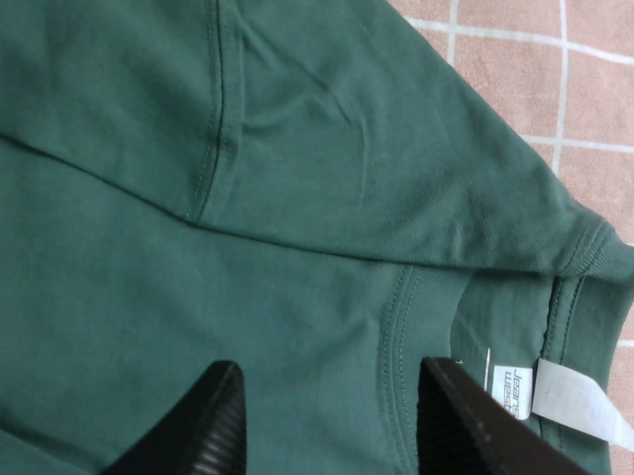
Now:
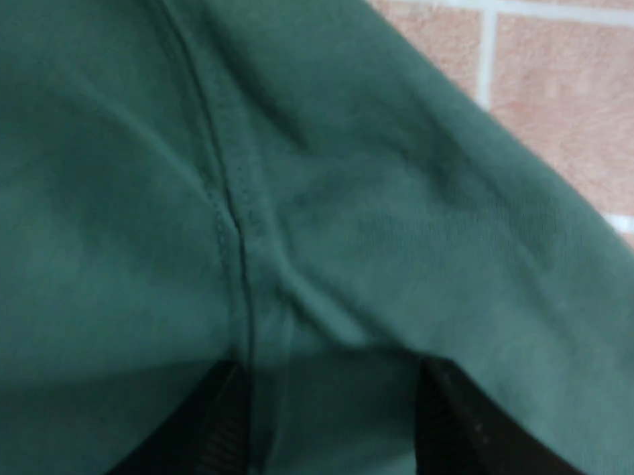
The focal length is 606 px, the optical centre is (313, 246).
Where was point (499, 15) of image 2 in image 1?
out of view
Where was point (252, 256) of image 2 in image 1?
[222, 20]
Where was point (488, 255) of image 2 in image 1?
[345, 33]
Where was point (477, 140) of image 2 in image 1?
out of view
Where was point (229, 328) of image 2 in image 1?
[210, 56]
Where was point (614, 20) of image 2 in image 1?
out of view
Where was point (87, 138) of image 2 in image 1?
out of view
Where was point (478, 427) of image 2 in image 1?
on the gripper
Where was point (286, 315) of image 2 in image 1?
[240, 53]
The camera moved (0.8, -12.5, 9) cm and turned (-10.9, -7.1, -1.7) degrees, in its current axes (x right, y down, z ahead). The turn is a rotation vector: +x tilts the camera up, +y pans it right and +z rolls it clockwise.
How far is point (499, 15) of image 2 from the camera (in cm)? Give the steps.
Match in image 1: out of view, so can't triangulate
Depth by eye ≈ 11.7 cm
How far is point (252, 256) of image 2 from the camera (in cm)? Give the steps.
Match in image 1: (222, 20)
Lens distortion: small
Without the rotation = (222, 20) rotated by (10.9, 7.1, 1.7) degrees = (302, -122)
Shift in y = -122 − 256 = -378 px
Pixels from centre = -122 − 246 = -368 px
Depth = (focal length × move down − pixels from centre × move ahead) / shift = (606 × (-12.5) − (-368) × 9) / (-378) = (-7575 − (-3312)) / (-378) = -4263 / (-378) = 11.3 cm
